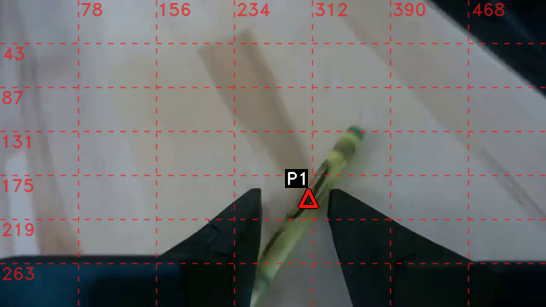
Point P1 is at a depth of 10cm.
